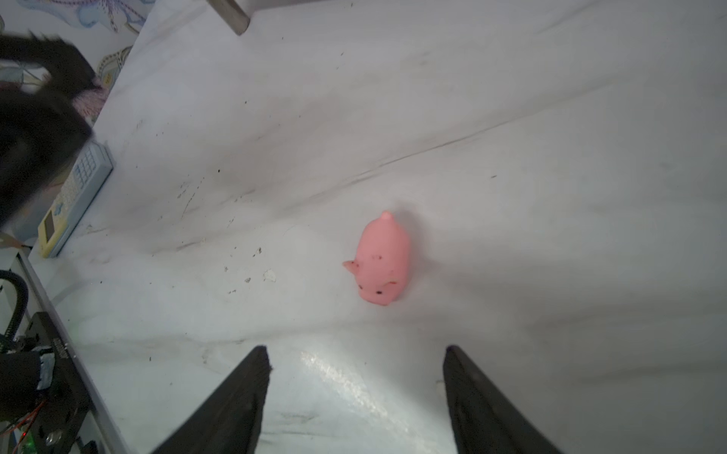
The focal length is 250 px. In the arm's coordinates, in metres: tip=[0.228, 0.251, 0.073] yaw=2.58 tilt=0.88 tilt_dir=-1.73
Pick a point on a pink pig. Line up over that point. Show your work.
Pink pig: pixel (379, 267)
Spot straight below the gripper: (400, 344)
Error right in the picture ≈ -0.001 m
Error up in the picture ≈ 0.038 m
Picture right, in the arm's axes = (cos(yaw), sin(yaw)) = (cos(2.58), sin(2.58)) = (-0.846, 0.533)
Picture up, in the arm's axes = (-sin(yaw), cos(yaw)) = (-0.533, -0.846)
Move = error right × picture right + error up × picture up = -0.001 × (-0.846, 0.533) + 0.038 × (-0.533, -0.846) = (-0.019, -0.033) m
Goal = tip + move = (0.228, 0.251) + (-0.019, -0.033) = (0.209, 0.218) m
Length of the move = √((-0.019)² + (-0.033)²) = 0.038 m
Lined up already (within 0.02 m)? 0.038 ≥ 0.02, so no
